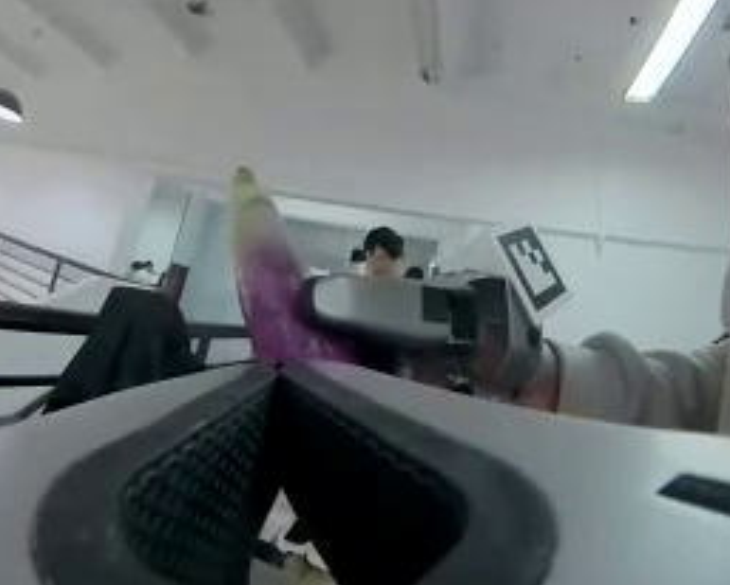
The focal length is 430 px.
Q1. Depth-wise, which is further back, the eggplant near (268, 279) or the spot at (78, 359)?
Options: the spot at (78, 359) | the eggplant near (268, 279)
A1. the spot at (78, 359)

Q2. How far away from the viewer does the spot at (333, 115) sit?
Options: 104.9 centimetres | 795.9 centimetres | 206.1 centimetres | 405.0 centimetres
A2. 405.0 centimetres

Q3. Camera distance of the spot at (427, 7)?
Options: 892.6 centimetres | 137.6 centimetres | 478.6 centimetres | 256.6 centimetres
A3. 256.6 centimetres

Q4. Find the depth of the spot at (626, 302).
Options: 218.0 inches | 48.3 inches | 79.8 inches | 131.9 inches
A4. 131.9 inches

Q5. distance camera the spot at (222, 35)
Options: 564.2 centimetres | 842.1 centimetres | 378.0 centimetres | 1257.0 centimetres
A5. 378.0 centimetres

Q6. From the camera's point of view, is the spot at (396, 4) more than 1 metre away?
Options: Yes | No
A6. Yes

